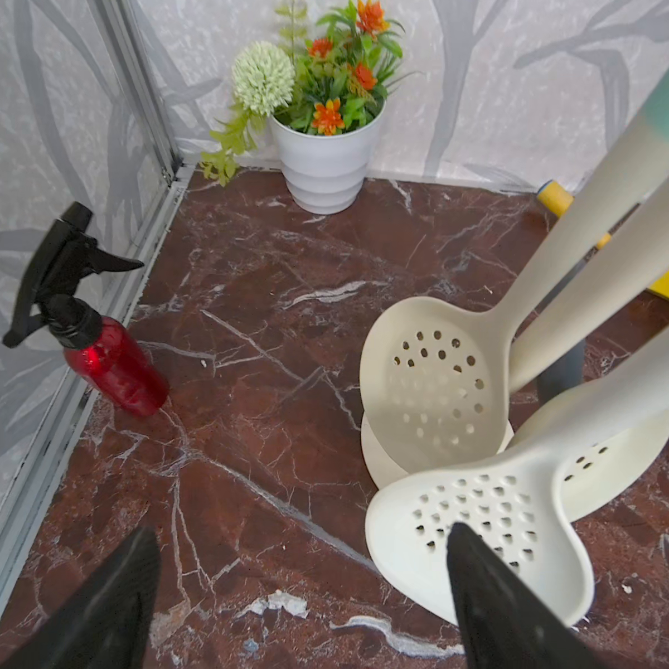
<question>Robot, how far up or down in your own frame do you need to shift to line up with the flower pot at pixel (325, 162)? Give it in cm.</question>
<answer>5.8 centimeters up</answer>
<question>how far from the red spray bottle at pixel (114, 358) are the gripper tips right now
Give it in cm.</question>
<answer>roughly 25.1 centimeters</answer>
<question>Project the fingertip-to-flower pot at pixel (325, 162) vector onto the approach axis: how long is it? Give it in cm.</question>
<answer>roughly 37.4 centimeters</answer>
<question>How big is the sideways gap from the hand to the flower pot at pixel (325, 162), and which way? Give it in cm.</question>
<answer>2.3 centimeters to the right</answer>
